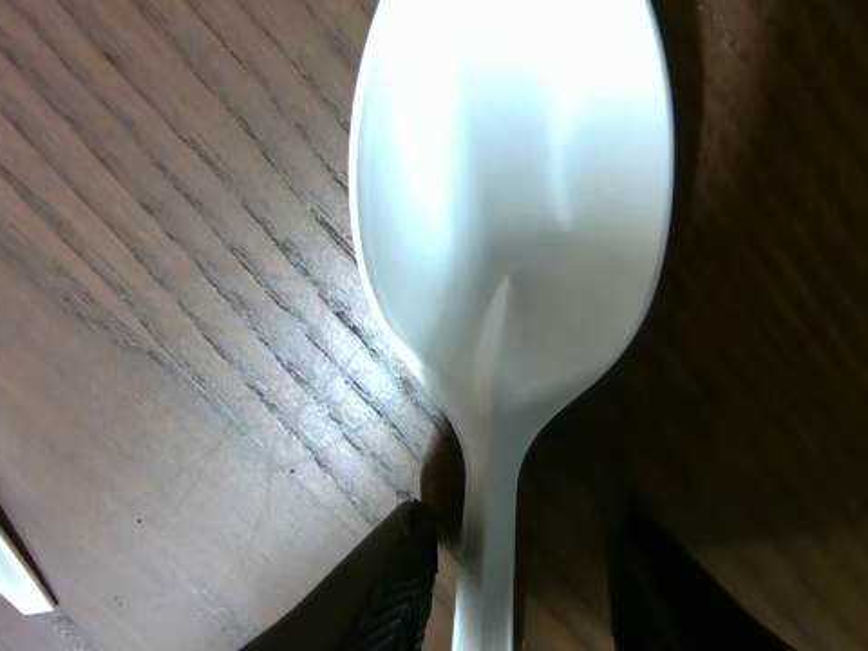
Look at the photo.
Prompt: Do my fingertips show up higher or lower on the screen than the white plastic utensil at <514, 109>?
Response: Lower

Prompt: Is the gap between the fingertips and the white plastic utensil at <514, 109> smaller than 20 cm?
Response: Yes

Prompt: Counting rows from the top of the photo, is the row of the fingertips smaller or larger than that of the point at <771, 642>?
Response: Smaller

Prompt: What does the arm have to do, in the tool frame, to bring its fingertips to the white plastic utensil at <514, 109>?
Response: 0.1 cm to the right; 6.4 cm up; 0.7 cm forward

